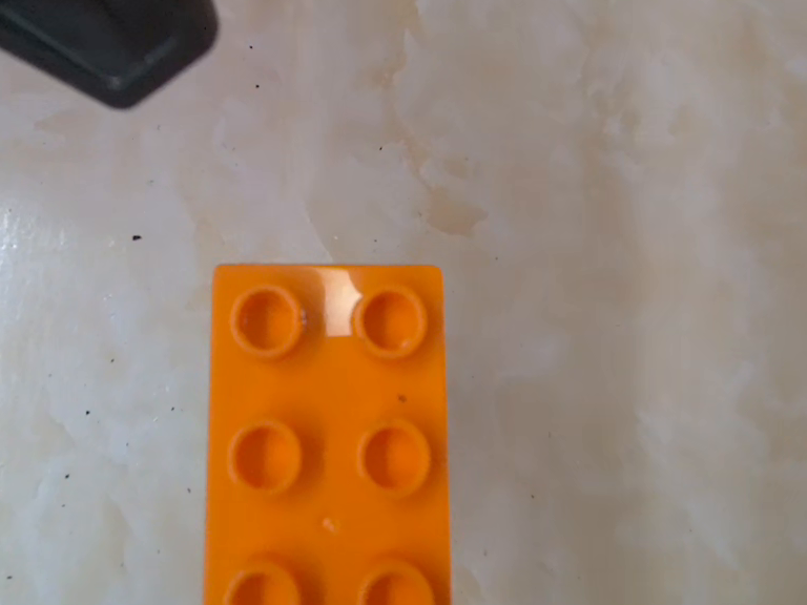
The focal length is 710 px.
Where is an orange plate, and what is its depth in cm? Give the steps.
Location: (330, 562)
Endpoints: (206, 541), (449, 541)
Apparent size = 449 - 206 = 243 px
Physical size ~ 3.0 cm
Depth = focal length * physical size / apparent size = 710 * 3.0 / 243 = 8.8 cm
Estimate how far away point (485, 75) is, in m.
0.256
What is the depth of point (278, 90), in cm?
25.2
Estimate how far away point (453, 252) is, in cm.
24.2
